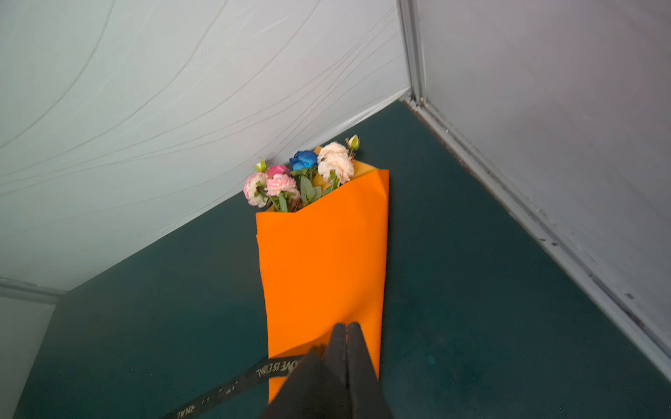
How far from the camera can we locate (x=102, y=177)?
0.526 metres

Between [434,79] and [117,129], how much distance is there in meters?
0.681

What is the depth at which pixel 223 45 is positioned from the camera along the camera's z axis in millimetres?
437

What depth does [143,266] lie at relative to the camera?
643 mm

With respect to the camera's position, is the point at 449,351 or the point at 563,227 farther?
the point at 563,227

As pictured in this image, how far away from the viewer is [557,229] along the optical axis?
0.388 m

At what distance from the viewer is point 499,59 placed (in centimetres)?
33.3

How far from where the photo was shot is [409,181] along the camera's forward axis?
48.0 centimetres

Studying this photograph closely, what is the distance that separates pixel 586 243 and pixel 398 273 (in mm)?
278

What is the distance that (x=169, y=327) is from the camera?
51.0 centimetres

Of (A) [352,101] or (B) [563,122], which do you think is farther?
(A) [352,101]

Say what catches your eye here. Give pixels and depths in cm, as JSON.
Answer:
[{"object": "paper", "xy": [323, 271], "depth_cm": 41.3}, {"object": "ribbon", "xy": [232, 386], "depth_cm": 40.0}]

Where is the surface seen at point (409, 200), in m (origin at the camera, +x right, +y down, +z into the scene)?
(0.129, -0.008, 0.459)

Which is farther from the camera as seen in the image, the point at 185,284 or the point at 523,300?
the point at 185,284

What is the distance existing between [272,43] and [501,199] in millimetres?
505

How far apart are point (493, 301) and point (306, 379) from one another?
1.171ft

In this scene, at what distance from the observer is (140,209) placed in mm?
614

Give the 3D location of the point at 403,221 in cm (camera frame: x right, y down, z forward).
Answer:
(11.1, 3.1, 44.1)
